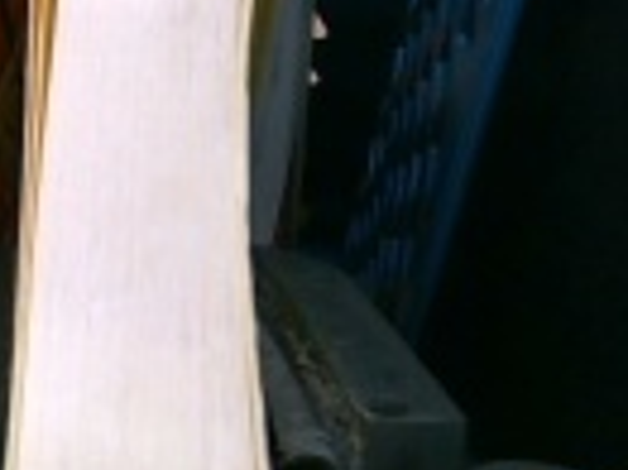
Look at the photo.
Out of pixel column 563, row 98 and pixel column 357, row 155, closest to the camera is pixel column 563, row 98.
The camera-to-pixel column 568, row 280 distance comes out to 13.1 cm.
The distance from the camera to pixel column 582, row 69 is 13.2 cm.
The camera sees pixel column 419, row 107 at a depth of 19.9 cm.
